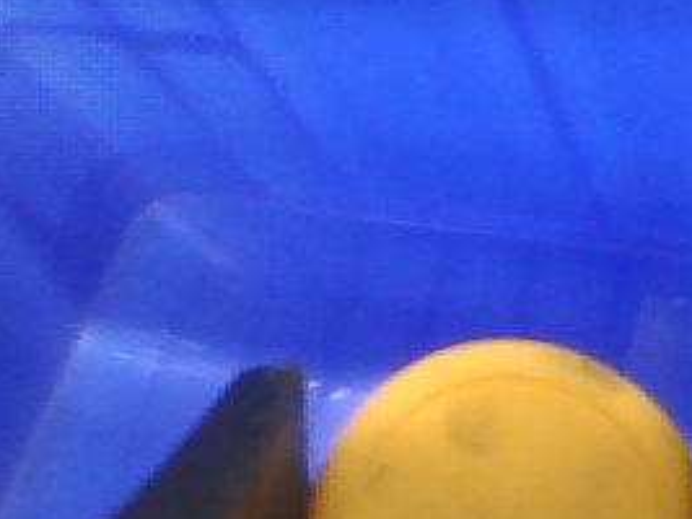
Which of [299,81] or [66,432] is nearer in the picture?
[299,81]

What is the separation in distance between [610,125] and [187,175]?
12.4cm

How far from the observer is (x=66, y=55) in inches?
11.02

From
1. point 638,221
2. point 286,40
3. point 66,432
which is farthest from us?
point 66,432

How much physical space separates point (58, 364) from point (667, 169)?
0.151m

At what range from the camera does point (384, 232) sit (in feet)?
1.012

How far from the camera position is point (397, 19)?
0.224 m

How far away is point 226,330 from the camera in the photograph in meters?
0.306

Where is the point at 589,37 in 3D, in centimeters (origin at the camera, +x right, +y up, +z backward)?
(4.1, 3.7, -20.8)

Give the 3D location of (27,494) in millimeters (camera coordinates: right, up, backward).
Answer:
(-69, -50, -300)

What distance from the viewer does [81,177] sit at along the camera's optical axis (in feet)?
1.018

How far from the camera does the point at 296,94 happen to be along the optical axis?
26.6 centimetres

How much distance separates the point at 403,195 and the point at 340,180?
0.015m

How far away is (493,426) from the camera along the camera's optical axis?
10.9cm

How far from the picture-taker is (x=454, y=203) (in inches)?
11.53

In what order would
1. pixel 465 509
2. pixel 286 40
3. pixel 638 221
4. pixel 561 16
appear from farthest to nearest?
pixel 638 221
pixel 286 40
pixel 561 16
pixel 465 509

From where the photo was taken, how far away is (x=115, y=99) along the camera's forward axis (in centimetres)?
29.4

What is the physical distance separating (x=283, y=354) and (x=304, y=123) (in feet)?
0.178

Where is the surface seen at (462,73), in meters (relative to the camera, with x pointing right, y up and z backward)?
(0.022, 0.034, -0.235)

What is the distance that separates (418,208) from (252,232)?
0.045m

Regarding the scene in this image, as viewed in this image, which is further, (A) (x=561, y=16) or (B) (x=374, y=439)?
(A) (x=561, y=16)

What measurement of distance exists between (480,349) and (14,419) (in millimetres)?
210
